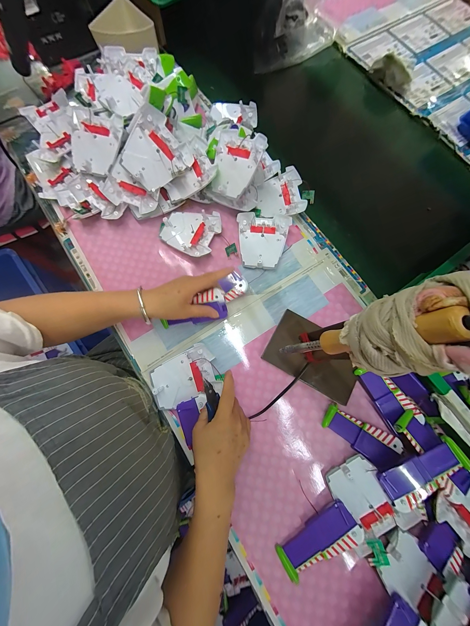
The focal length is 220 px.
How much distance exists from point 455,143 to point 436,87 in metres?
0.174

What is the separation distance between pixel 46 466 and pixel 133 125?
1.550ft

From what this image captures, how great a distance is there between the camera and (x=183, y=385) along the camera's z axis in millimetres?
359

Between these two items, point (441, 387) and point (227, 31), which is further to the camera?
point (227, 31)

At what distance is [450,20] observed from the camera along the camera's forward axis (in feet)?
1.960

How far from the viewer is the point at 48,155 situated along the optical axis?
431 mm

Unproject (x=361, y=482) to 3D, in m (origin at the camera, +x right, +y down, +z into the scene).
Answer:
(0.188, 0.252, 0.323)

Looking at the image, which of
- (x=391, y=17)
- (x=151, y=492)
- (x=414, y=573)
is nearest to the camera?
(x=151, y=492)

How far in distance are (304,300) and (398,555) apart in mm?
381

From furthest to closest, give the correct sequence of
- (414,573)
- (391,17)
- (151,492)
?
(391,17), (414,573), (151,492)

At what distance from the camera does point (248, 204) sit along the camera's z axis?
42.4cm

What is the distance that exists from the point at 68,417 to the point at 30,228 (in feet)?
2.658

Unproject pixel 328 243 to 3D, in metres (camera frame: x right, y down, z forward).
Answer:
(0.190, -0.141, 0.441)

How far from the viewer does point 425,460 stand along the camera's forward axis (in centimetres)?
30.5

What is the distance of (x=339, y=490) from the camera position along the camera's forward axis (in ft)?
1.064

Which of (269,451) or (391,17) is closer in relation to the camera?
(269,451)

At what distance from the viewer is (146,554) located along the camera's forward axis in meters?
0.200

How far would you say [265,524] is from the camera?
0.322 meters

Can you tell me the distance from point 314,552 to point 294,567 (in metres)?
0.034

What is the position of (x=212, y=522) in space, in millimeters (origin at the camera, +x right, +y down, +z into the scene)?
(-26, 250, 258)

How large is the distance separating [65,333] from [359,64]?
0.910 m

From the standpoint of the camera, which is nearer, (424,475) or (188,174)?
(424,475)

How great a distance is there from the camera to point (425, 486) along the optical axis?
29.7 centimetres
